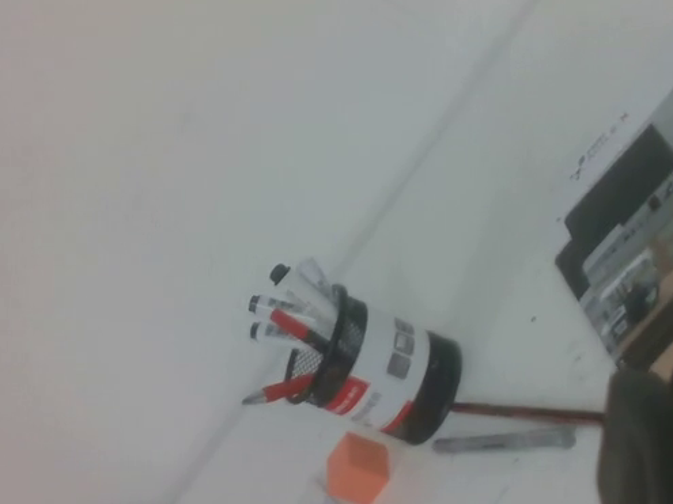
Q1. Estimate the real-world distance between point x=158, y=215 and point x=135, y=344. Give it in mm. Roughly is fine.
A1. 200 millimetres

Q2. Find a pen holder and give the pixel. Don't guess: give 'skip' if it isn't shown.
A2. x=386, y=378

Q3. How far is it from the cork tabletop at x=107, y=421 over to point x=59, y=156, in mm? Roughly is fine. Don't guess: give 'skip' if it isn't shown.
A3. skip

